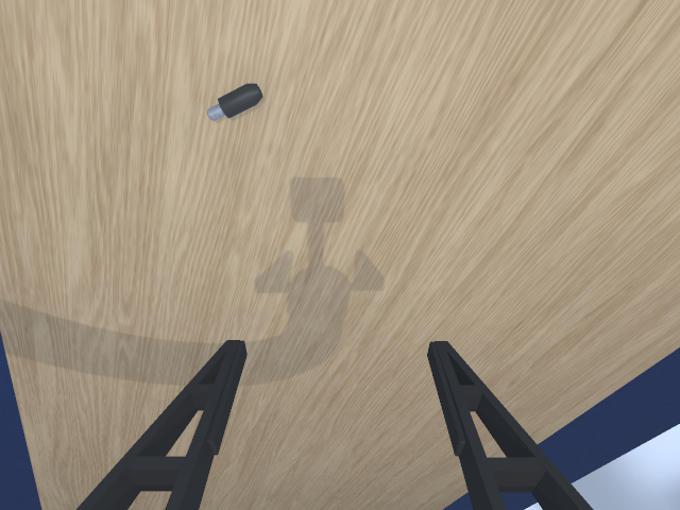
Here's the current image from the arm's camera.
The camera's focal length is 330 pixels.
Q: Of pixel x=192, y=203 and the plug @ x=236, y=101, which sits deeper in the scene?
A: pixel x=192, y=203
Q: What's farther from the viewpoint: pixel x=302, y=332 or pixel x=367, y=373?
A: pixel x=367, y=373
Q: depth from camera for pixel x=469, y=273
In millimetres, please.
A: 433 millimetres
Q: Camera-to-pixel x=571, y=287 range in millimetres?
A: 475 millimetres
